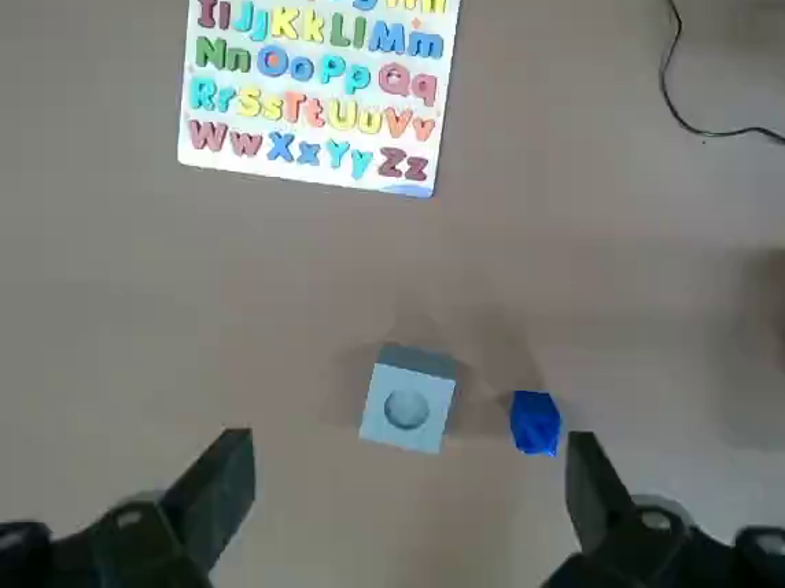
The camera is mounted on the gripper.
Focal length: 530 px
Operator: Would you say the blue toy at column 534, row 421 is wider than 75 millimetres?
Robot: No
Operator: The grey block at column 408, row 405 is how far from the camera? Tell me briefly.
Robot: It's roughly 596 millimetres from the lens.
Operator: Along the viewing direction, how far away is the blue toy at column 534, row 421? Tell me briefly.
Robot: I'd say 588 millimetres.
